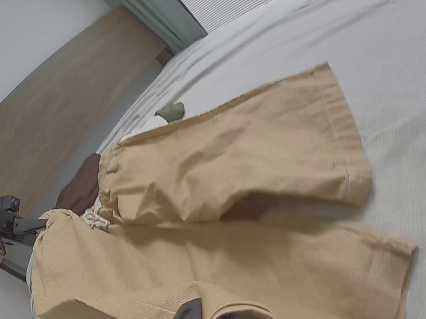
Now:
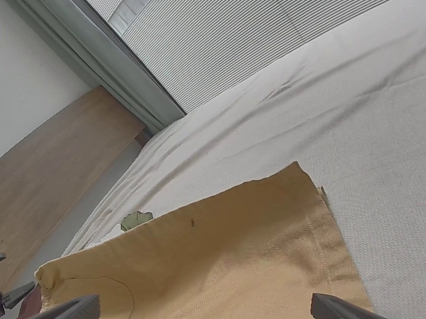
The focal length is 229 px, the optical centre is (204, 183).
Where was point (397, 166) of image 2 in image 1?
[383, 50]
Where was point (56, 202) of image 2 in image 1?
[84, 114]
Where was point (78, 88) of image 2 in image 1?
[101, 9]
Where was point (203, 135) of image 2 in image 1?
[229, 45]
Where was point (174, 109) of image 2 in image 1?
[197, 28]
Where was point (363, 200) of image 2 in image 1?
[356, 68]
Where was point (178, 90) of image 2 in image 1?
[199, 10]
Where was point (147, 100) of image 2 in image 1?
[170, 19]
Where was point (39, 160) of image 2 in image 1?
[67, 75]
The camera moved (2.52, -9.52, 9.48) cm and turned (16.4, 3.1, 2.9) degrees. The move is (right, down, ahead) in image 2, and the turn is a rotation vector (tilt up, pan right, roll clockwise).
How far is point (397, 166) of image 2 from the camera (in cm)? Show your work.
Match in image 1: (383, 50)
Lens distortion: too large to triangulate
Estimated depth ~ 18.0 cm
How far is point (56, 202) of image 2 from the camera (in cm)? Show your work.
Match in image 1: (84, 114)
Lens distortion: too large to triangulate
Estimated depth ~ 90.8 cm
